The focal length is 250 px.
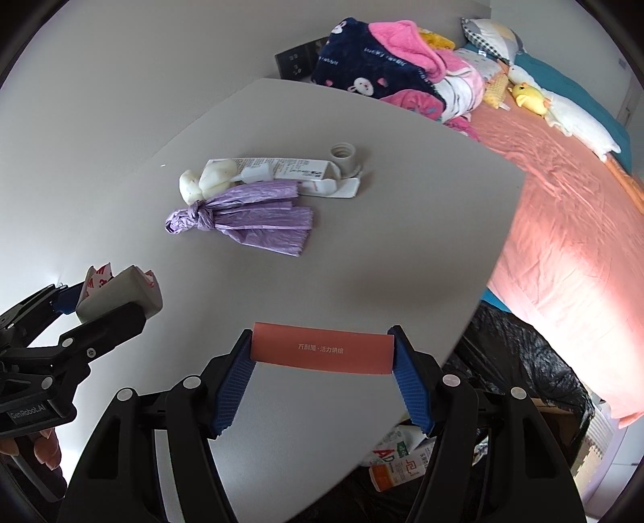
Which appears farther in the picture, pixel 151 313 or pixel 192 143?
pixel 192 143

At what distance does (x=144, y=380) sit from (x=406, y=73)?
0.592m

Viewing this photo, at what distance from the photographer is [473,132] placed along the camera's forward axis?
0.498 m

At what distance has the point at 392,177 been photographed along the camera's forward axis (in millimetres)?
224

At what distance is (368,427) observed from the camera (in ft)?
0.473

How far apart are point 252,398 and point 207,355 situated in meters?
0.052

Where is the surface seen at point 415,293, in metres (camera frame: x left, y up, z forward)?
(-0.070, -0.017, 0.177)

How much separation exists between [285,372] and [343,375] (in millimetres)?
42

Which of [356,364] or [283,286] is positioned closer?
[356,364]

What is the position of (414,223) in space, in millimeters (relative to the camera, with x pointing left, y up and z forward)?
(-79, 41, 201)

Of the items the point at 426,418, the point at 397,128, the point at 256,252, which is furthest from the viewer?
the point at 397,128

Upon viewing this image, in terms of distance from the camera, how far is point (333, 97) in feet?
0.994

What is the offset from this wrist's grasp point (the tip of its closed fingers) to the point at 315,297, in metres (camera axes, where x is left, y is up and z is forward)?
(0.007, 0.016, 0.057)

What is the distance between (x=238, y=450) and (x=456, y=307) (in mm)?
202

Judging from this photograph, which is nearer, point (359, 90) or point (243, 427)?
point (243, 427)

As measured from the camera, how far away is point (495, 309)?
0.777 ft

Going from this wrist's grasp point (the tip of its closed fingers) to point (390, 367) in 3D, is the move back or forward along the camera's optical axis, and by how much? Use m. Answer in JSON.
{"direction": "back", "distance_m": 0.030}

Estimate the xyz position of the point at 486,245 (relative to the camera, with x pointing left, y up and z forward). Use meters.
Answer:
(-0.145, 0.022, 0.184)

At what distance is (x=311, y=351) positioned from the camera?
0.104 meters

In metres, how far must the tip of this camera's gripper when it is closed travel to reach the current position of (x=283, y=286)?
0.076

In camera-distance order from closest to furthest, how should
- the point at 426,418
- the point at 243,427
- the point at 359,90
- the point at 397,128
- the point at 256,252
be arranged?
the point at 426,418 → the point at 243,427 → the point at 256,252 → the point at 397,128 → the point at 359,90

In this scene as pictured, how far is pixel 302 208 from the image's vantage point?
211 millimetres

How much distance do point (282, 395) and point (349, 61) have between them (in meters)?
0.548

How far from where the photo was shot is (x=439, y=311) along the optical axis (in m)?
0.170

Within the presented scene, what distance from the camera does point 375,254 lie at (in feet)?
0.637

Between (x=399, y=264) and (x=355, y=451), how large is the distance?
0.476 ft

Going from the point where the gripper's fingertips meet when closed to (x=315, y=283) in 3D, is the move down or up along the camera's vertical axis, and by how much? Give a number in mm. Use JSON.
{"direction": "up", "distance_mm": 26}
